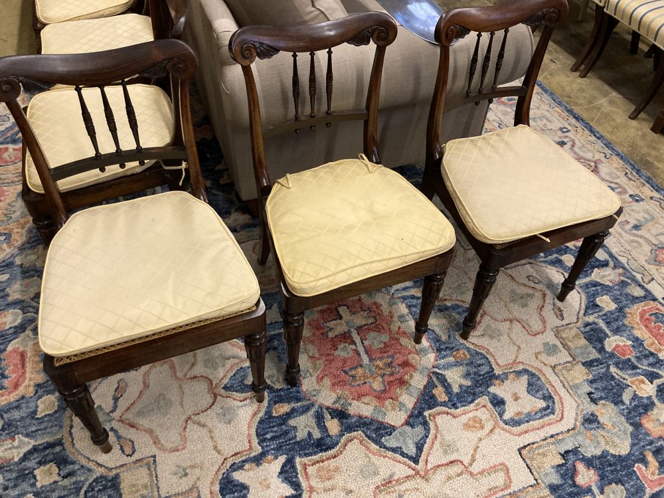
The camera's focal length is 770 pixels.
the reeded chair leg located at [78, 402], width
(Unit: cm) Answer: 5 cm, roughly.
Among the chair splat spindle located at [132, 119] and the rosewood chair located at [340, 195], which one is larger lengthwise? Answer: Looks like the rosewood chair.
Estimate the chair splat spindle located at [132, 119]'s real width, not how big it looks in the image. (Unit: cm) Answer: Maybe 2 cm.
